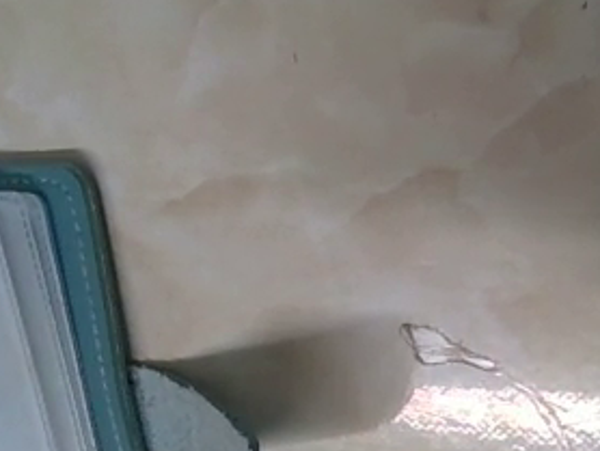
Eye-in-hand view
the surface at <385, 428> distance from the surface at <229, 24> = 7.4 centimetres
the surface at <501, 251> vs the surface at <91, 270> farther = the surface at <91, 270>
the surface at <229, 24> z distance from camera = 14.6 centimetres
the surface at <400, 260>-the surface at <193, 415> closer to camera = the surface at <400, 260>
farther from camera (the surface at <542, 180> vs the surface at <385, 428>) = the surface at <385, 428>
